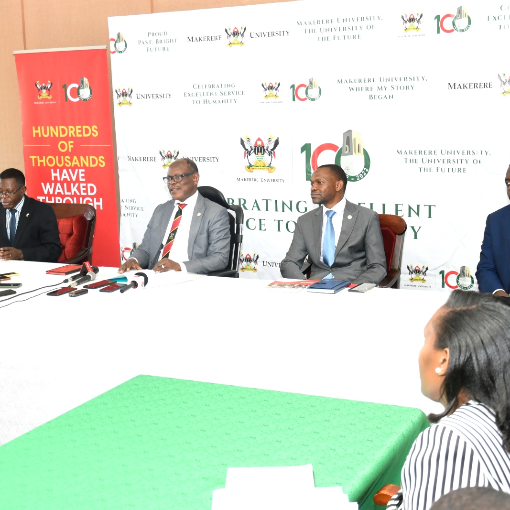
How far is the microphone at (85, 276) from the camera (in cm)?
340.6
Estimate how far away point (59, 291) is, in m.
3.18
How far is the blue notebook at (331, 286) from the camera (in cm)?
309.2
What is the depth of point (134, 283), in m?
3.25
